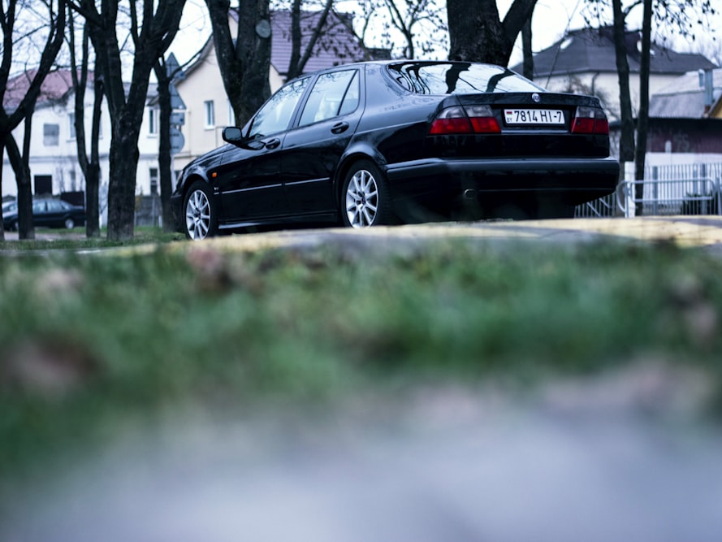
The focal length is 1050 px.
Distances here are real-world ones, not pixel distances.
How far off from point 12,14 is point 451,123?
18.1 meters

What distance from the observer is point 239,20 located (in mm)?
16847

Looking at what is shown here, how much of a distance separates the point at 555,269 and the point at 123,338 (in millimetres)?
1360

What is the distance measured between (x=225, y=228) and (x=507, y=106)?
10.4 ft

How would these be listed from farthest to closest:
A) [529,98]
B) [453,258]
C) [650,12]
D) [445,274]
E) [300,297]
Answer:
[650,12], [529,98], [453,258], [445,274], [300,297]

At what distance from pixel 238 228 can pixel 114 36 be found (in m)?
10.2

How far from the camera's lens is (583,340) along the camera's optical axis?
181 cm

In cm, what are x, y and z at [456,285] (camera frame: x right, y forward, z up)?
(24, 260, -4)

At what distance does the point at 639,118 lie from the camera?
1091 inches

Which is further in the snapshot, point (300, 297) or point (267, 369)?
point (300, 297)

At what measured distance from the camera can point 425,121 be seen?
745 cm

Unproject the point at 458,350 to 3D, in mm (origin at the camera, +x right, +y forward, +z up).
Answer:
(163, 1766, -133)

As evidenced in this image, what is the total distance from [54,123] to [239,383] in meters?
79.9

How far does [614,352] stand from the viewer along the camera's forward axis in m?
1.80

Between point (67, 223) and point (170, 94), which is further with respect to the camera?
point (67, 223)

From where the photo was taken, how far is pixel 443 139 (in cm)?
739

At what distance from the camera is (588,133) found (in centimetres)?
802

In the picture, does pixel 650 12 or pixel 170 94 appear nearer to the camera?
pixel 170 94

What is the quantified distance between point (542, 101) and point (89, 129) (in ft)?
246

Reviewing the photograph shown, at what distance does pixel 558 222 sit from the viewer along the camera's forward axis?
531cm

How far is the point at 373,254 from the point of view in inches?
145

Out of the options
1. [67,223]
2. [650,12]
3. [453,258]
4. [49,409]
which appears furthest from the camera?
[67,223]

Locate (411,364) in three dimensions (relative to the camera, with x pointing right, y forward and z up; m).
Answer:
(0.08, 1.71, -0.15)
